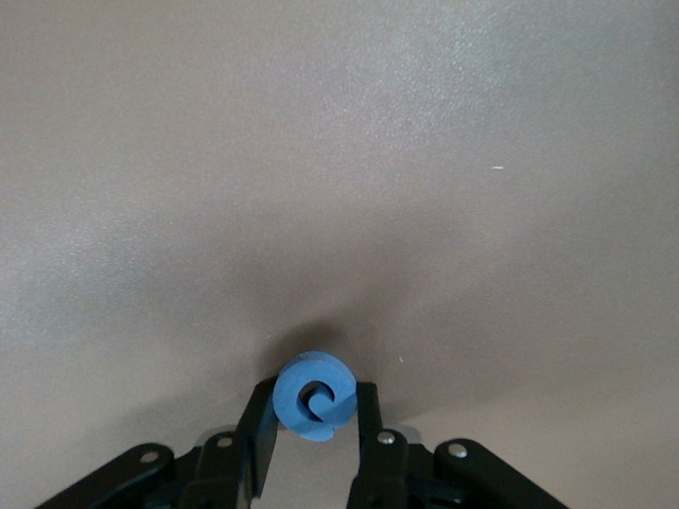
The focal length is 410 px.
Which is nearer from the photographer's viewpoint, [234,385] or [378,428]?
[378,428]

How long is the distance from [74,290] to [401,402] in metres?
0.13

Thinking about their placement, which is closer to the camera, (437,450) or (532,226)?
(437,450)

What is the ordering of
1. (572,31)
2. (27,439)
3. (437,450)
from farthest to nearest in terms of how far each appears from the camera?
(27,439)
(572,31)
(437,450)

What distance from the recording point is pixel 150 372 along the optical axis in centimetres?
15.4

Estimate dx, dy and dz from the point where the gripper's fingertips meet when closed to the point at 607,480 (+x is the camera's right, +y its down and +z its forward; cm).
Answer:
(11.8, 3.1, 0.1)

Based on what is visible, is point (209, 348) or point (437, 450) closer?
point (437, 450)

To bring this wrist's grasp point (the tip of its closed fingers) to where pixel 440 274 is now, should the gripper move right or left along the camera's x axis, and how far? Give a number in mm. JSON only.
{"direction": "right", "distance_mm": 46}

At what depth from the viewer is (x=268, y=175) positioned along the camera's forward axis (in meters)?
0.14

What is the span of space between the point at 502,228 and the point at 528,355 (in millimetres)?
50

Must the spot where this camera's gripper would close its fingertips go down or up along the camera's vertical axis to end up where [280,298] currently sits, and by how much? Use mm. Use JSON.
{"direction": "up", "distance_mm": 44}

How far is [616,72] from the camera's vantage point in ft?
0.45

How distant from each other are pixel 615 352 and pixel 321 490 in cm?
12.6

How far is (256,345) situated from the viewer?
0.499ft

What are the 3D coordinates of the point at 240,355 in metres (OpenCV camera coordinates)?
(-0.038, 0.037, 0.153)

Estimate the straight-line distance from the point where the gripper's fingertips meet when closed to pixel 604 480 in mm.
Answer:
121

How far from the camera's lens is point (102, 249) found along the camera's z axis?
0.477 feet

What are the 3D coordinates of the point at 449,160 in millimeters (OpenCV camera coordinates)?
(37, -33, 141)

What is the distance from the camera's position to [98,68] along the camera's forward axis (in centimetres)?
13.4

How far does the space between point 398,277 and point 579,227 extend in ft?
0.22

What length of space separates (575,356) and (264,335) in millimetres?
118

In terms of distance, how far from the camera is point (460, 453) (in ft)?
0.35

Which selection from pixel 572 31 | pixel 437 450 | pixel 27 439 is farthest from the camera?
pixel 27 439

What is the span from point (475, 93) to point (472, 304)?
2.90 inches

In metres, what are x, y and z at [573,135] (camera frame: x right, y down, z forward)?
(0.079, -0.041, 0.140)

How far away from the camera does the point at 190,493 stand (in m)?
0.09

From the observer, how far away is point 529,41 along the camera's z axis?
0.13 m
